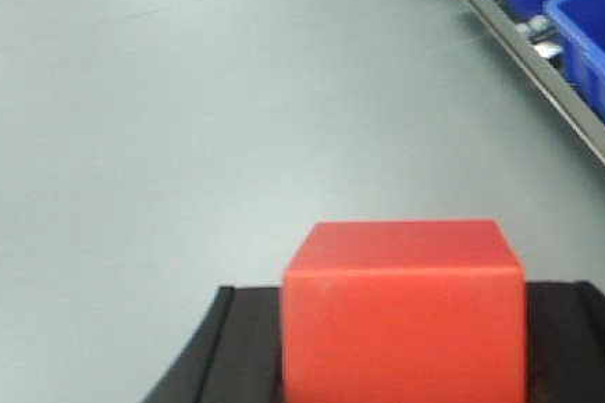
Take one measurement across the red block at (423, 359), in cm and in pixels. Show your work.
Physical size: about 3.4 cm
Opposite edges: (284, 361), (525, 359)
Size in the image = sqrt((525 - 284)^2 + (361 - 359)^2) = 241 px
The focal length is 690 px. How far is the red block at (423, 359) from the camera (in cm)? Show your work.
Depth = focal length * physical size / size in the image = 690 * 3.4 / 241 = 9.7 cm
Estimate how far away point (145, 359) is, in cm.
118.8
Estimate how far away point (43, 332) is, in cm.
110.8
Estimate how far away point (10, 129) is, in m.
1.426
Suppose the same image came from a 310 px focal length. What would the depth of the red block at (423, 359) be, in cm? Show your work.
Depth = focal length * physical size / size in the image = 310 * 3.4 / 241 = 4.4 cm
